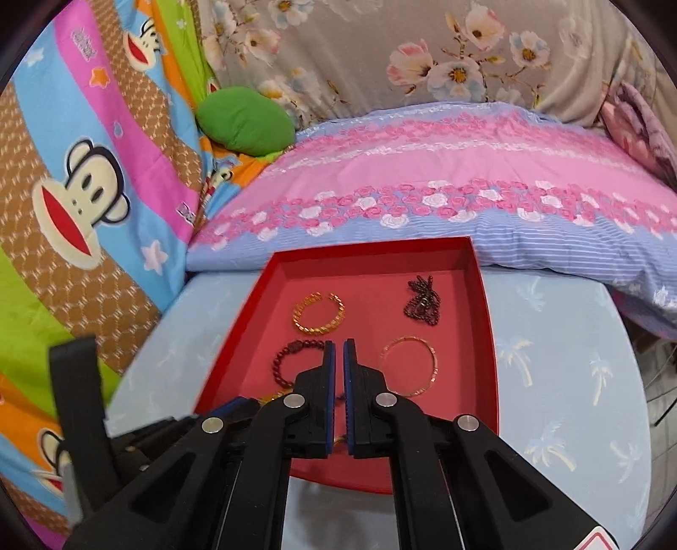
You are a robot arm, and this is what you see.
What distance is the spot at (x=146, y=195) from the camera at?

approx. 37.8 cm

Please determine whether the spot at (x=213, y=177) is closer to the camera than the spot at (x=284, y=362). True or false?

false

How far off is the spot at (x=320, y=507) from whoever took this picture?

approx. 15.2 cm

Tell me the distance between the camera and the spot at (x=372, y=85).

approx. 76.1 cm

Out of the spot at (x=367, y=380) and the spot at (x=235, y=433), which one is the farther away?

the spot at (x=367, y=380)

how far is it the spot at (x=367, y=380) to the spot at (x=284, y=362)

approx. 19.1 cm

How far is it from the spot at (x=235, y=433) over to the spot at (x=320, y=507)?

approx. 15.5 cm

